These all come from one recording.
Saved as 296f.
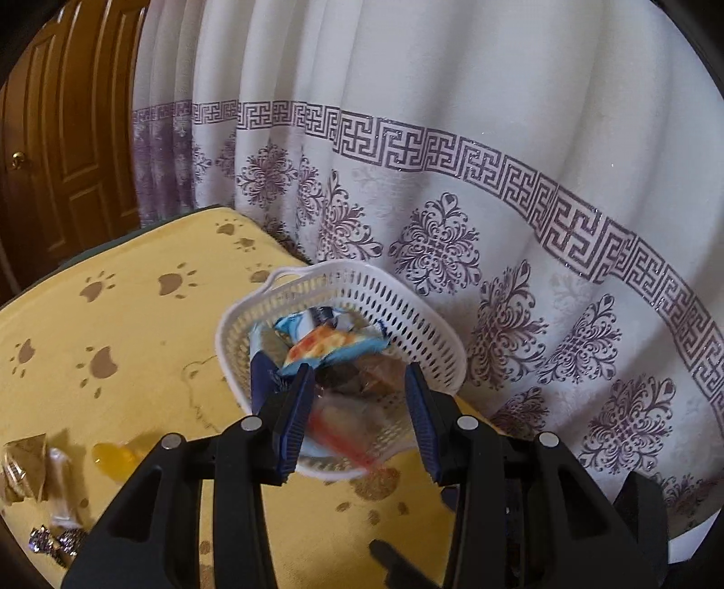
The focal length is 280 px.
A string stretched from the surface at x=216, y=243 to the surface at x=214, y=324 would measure 16.1 cm.
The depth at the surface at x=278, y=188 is 50.8 cm.
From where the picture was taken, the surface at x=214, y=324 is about 27.5 cm away.
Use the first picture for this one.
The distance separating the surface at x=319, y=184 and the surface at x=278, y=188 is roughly 16.3 cm.
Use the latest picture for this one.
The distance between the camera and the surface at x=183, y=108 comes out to 54.2 cm.
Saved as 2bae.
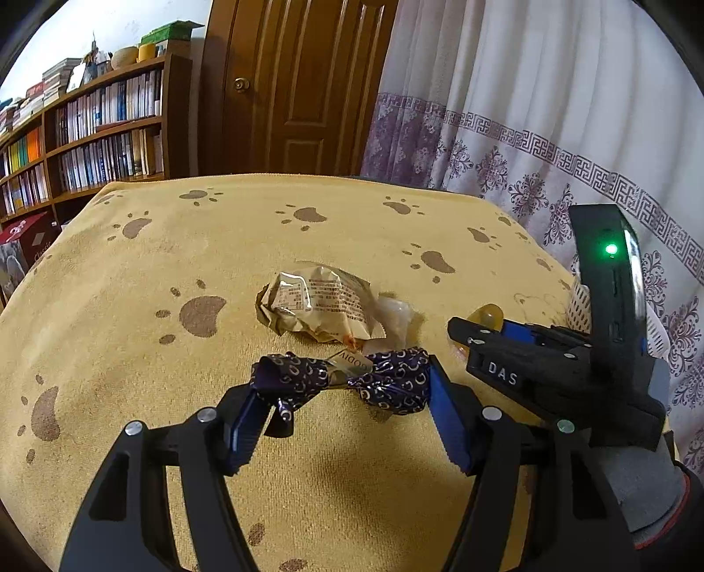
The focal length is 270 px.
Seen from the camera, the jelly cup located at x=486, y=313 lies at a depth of 19.1 cm.
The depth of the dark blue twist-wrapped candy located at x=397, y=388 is 10.0 cm.
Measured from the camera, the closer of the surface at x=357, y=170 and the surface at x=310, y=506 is the surface at x=310, y=506.
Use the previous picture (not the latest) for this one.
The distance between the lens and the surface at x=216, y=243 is 37.5 cm.
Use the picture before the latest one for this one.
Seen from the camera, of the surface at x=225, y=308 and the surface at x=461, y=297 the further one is the surface at x=461, y=297.
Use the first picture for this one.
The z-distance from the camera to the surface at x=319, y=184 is 39.0 cm.
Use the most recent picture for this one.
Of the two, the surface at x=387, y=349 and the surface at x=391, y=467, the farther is the surface at x=387, y=349.
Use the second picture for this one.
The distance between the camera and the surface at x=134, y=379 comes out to 13.3 cm.
